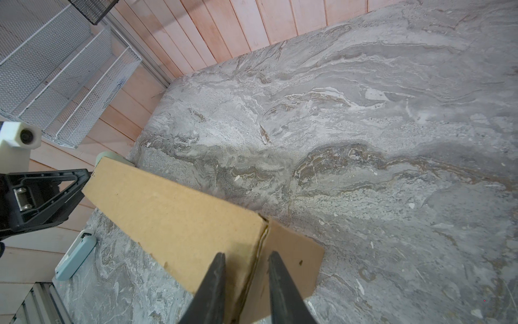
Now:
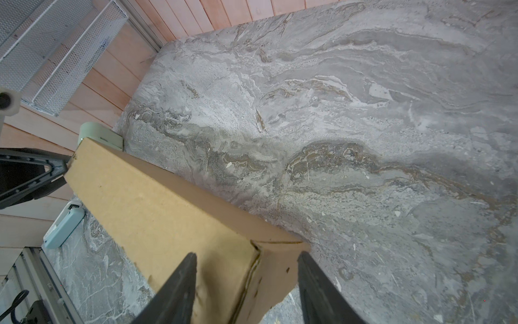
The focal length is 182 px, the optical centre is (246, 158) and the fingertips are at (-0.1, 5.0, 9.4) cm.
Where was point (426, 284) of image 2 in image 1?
[456, 277]
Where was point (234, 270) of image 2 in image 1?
[245, 241]
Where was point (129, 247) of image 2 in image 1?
[145, 240]
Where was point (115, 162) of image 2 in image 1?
[130, 171]
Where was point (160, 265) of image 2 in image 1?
[174, 252]
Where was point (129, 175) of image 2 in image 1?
[144, 180]
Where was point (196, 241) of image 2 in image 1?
[207, 223]
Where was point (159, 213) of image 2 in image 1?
[173, 207]
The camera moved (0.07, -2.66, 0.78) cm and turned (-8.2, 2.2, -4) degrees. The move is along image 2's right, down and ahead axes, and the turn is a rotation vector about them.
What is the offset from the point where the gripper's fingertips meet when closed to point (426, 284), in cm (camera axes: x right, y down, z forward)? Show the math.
In image 1: (456, 277)
Lens distortion: small
Without the rotation = (456, 277) rotated by (8.2, -2.2, 4) degrees = (418, 251)
Disparity in y = 251 - 284 = -33 px
Pixels from centre = 251 - 158 = 93 px
Depth = (focal length * move down - pixels from centre * move ahead) / disparity = (182 * (-2.66) - 93 * 0.78) / (-33) = (-484.12 - 72.54) / (-33) = -556.66 / (-33) = 16.9 cm
Right of the camera ≈ 16.8 cm
Down from the camera ≈ 11.0 cm
Offset = (right, down, depth) - fingertips = (16.8, 11.0, 16.9) - (-0.1, 5.0, 9.4) = (16.9, 6.0, 7.5) cm
Between the fingers? no
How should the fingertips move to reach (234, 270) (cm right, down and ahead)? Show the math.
In image 1: (245, 241)
Lens distortion: small
Without the rotation = (245, 241) rotated by (8.2, -2.2, 4) degrees = (234, 211)
Disparity in y = 211 - 270 = -59 px
Pixels from centre = 211 - 158 = 53 px
Depth = (focal length * move down - pixels from centre * move ahead) / disparity = (182 * (-2.66) - 53 * 0.78) / (-59) = (-484.12 - 41.34) / (-59) = -525.46 / (-59) = 8.9 cm
Right of the camera ≈ -0.6 cm
Down from the camera ≈ 5.1 cm
Offset = (right, down, depth) - fingertips = (-0.6, 5.1, 8.9) - (-0.1, 5.0, 9.4) = (-0.5, 0.1, -0.5) cm
Between the fingers? yes
